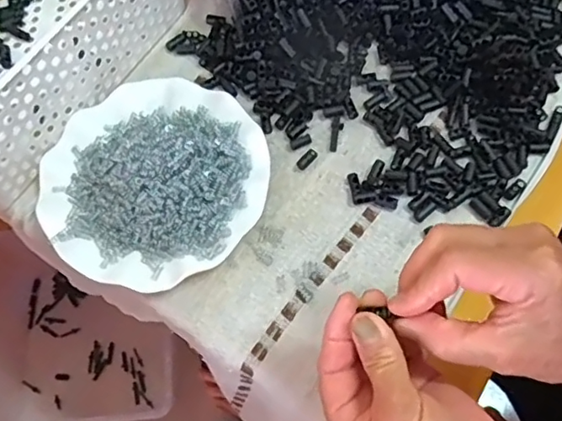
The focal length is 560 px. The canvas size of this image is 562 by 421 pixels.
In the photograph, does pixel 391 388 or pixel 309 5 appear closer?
pixel 391 388

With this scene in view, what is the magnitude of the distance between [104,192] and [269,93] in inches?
6.48

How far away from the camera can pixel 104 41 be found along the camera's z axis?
46.5cm

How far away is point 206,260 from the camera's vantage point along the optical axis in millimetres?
418

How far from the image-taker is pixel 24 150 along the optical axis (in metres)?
0.44

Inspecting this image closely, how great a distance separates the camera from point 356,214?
44.9 centimetres

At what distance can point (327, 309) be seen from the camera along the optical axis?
1.359ft

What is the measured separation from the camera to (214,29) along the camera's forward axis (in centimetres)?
53.5

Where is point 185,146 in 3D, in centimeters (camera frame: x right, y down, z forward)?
(-7.4, -5.0, 42.9)

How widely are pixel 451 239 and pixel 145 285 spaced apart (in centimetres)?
22.5

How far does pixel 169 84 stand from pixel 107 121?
0.06 meters

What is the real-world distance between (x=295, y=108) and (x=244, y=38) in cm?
8.0

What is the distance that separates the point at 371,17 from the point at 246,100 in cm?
13.7

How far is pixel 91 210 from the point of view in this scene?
44.0 centimetres

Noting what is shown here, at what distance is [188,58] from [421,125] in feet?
0.74

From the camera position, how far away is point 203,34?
0.54 metres

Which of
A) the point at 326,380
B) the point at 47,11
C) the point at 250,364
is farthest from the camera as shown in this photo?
the point at 47,11

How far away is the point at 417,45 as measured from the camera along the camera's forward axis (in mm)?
499

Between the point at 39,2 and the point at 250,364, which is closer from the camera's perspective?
the point at 250,364

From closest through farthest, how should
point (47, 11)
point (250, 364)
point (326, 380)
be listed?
point (326, 380) < point (250, 364) < point (47, 11)

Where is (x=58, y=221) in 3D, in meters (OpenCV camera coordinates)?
(-0.177, 0.008, 0.444)

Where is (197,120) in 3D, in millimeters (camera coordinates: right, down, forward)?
(-71, -76, 471)

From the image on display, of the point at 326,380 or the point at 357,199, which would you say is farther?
the point at 357,199
